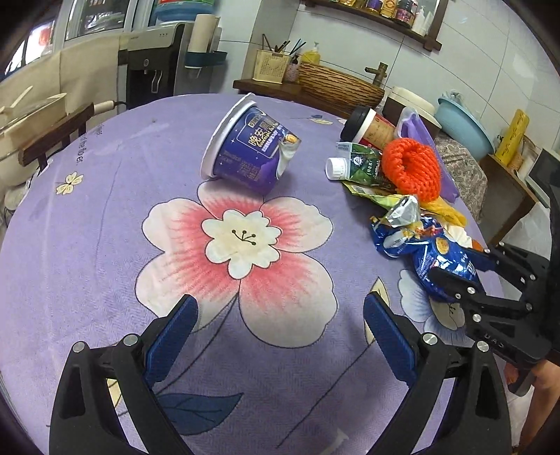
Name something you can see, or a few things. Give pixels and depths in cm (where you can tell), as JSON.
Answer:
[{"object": "tipped blue tub", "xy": [250, 149], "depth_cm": 15.4}, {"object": "black lid", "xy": [353, 123], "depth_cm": 29.0}, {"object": "white cap", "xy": [336, 168], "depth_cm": 23.8}, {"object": "orange foam net", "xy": [411, 168]}, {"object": "desk", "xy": [105, 224], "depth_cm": 13.4}]

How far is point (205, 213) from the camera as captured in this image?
17.0cm

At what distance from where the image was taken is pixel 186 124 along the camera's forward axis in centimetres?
26.1

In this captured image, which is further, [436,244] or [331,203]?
[331,203]

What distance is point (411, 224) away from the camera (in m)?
0.17

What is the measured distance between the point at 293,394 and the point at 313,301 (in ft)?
0.21

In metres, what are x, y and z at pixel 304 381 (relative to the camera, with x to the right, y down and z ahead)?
(0.014, 0.085, 0.103)

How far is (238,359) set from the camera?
10.4 cm

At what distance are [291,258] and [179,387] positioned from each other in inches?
4.68

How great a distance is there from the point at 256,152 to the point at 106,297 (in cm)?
15.1

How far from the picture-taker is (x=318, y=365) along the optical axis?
0.11m

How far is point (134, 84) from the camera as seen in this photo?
1.963ft

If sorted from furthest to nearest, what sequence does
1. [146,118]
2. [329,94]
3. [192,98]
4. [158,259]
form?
[329,94], [192,98], [146,118], [158,259]

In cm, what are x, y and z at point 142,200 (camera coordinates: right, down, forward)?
(-12.3, -3.1, 16.2)

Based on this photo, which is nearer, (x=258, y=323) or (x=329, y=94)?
(x=258, y=323)

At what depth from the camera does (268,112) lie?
1.154 ft

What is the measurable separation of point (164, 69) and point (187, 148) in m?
0.69

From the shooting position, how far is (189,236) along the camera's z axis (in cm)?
15.2
